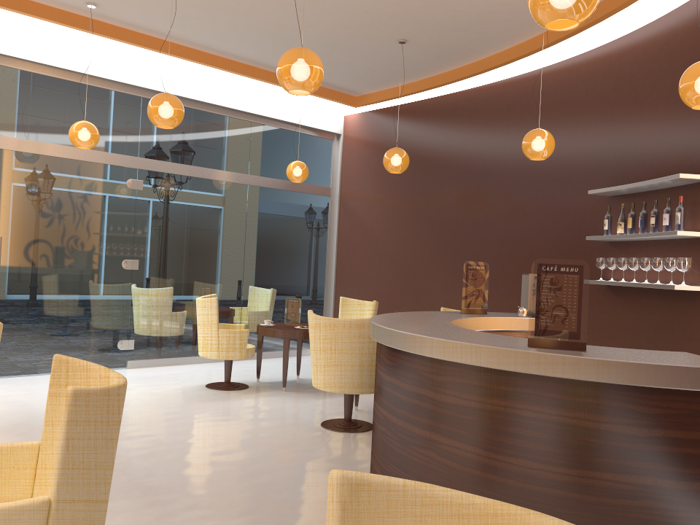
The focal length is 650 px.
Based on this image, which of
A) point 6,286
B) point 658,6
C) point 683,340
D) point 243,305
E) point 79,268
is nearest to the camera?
point 683,340

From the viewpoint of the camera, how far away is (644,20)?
6055mm

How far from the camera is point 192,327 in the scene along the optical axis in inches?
342

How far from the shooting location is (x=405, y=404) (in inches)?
136

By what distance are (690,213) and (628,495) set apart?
10.8 feet

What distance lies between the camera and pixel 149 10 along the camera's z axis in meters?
6.79

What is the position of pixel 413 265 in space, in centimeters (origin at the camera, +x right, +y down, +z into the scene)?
(89, 5, 903)

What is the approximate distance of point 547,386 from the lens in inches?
112

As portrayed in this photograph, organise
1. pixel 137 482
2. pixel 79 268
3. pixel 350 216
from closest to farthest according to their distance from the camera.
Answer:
pixel 137 482 < pixel 79 268 < pixel 350 216

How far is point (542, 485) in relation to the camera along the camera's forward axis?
2.85 meters

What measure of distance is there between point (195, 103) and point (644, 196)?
18.6ft

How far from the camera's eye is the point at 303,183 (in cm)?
986

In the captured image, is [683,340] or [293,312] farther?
[293,312]

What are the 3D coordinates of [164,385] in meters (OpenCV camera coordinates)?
(-2.05, 1.36, 7.18)

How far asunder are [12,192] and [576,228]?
6.11 meters

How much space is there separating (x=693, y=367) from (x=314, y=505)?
7.42 feet

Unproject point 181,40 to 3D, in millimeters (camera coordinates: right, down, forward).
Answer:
(-1999, -2642, 7683)

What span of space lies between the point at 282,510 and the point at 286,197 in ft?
21.0

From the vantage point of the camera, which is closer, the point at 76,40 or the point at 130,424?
the point at 130,424

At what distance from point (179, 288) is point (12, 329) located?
2.05 metres

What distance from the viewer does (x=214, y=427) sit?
5.50 meters

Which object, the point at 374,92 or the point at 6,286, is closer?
the point at 6,286

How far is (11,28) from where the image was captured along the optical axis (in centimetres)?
697
